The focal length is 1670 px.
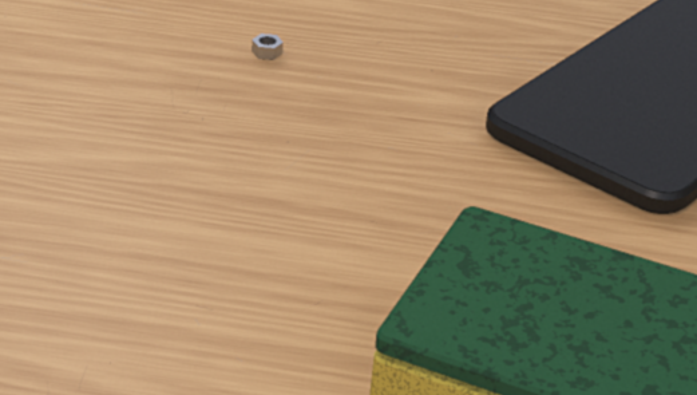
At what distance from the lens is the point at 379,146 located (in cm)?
55.1

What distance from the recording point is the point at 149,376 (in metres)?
0.448

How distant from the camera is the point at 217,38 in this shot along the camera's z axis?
0.603 m

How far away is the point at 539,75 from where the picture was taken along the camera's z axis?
581 millimetres

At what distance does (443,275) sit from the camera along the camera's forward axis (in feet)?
1.424
